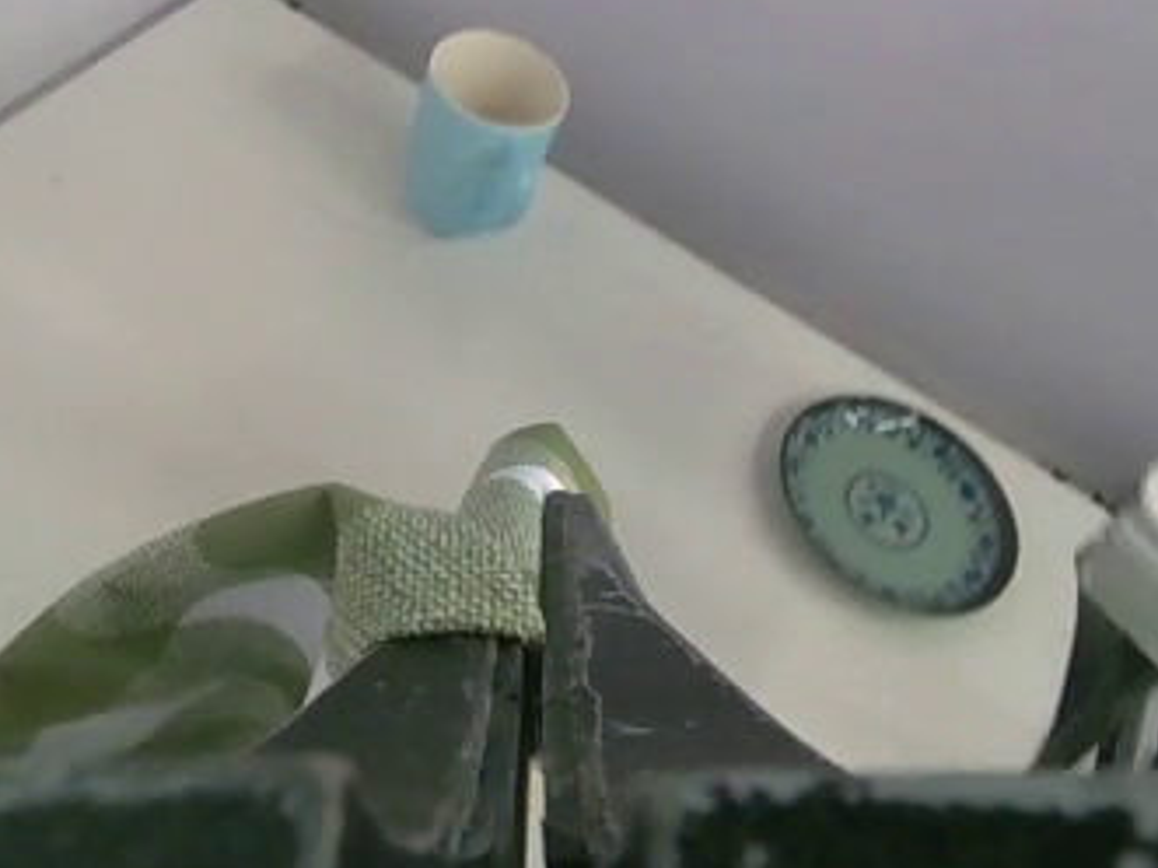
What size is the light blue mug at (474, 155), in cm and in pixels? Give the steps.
True size: about 12.4 cm
Edge pixels: (447, 237), (513, 38)
Apparent size = sqrt((513 - 447)^2 + (237 - 38)^2) = 210 px
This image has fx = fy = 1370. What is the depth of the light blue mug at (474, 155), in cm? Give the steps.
Depth = focal length * true size / apparent size = 1370 * 12.4 / 210 = 80.9 cm
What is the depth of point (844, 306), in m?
0.938
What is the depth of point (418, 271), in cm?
80.6
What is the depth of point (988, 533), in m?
0.798
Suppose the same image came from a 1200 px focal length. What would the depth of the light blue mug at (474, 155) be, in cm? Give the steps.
Depth = focal length * true size / apparent size = 1200 * 12.4 / 210 = 70.9 cm
